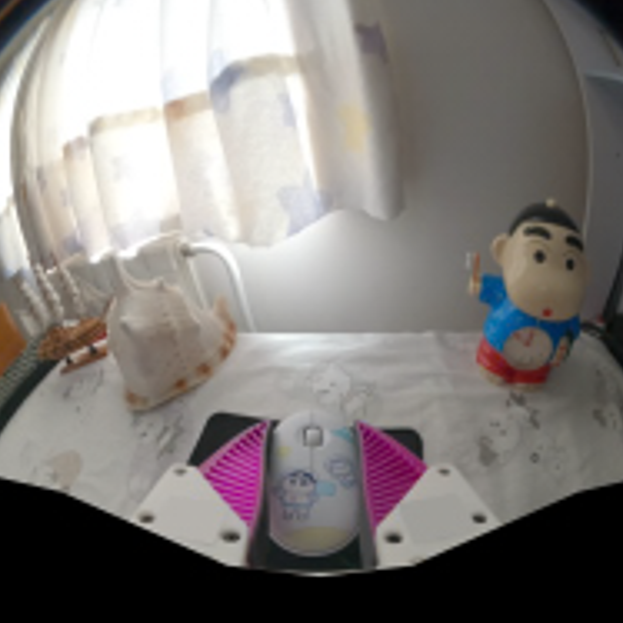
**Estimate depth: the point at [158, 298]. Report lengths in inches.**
Roughly 14 in.

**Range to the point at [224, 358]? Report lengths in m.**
0.43 m.

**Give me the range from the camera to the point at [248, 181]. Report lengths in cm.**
Around 43 cm.

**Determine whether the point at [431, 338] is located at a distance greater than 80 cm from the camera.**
No.

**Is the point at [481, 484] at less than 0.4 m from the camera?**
Yes.

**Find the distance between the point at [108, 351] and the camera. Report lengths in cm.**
It's 45 cm away.

